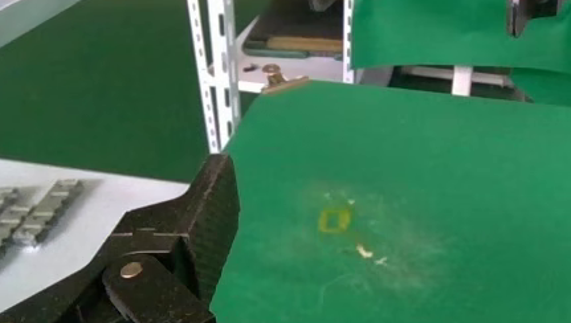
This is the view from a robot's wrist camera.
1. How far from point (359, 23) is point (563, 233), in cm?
My estimate is 110 cm.
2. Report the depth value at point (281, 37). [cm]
The camera is 247 cm from point (281, 37).
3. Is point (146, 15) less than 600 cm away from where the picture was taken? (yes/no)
yes
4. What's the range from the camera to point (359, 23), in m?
1.61 m.
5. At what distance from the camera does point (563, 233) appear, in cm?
The camera is 62 cm from point (563, 233).
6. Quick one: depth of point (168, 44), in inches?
I'd say 129 in.
